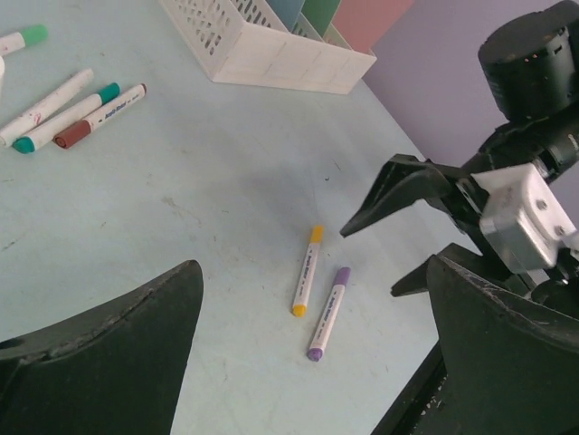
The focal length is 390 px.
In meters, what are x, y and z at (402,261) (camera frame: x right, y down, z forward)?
(0.155, 0.060, 0.522)

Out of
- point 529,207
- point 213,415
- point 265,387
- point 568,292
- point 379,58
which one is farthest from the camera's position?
point 379,58

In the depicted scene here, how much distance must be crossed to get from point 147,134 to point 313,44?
289 mm

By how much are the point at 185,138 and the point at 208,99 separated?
88mm

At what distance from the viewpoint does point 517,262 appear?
0.22m

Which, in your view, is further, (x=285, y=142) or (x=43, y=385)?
(x=285, y=142)

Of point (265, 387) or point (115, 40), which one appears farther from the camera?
point (115, 40)

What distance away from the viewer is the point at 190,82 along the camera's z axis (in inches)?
18.74

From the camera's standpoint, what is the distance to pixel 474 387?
10.2 centimetres

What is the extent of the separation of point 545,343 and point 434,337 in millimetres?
439

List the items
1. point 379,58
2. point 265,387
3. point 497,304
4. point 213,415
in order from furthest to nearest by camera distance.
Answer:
point 379,58, point 265,387, point 213,415, point 497,304

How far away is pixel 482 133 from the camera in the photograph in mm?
758

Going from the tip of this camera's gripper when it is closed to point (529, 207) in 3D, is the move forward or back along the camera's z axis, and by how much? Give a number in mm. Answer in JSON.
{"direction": "forward", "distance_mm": 54}

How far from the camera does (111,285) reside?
28.5 centimetres

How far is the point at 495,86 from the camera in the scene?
261mm

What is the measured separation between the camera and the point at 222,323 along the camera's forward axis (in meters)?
0.32

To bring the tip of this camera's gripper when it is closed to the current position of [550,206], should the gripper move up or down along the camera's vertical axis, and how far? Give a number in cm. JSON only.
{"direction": "up", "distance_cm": 2.5}

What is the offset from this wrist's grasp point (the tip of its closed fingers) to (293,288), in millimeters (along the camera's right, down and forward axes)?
(-5, 51, 232)

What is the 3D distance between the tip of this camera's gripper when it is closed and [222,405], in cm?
18.3

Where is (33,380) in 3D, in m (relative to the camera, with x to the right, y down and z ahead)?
(-0.041, 0.026, 0.064)

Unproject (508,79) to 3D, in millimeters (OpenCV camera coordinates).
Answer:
(146, -92, 246)

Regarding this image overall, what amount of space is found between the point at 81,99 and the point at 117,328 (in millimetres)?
339

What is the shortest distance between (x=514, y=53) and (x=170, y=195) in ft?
0.96

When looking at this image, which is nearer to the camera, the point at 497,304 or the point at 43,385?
the point at 43,385

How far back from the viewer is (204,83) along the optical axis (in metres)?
0.49

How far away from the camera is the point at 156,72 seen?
1.478 feet

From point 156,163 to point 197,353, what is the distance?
18.1cm
